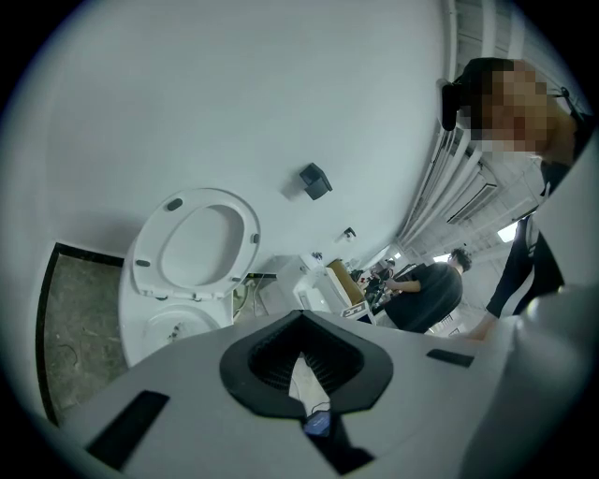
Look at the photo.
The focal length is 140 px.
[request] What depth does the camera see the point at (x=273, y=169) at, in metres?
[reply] The point at (x=273, y=169) sits about 0.676 m away.
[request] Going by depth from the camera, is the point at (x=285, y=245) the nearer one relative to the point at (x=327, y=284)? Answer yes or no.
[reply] yes
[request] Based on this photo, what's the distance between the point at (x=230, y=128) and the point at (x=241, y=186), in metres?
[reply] Roughly 0.275 m in a straight line.
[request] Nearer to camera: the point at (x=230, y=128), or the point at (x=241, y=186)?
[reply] I'd say the point at (x=230, y=128).
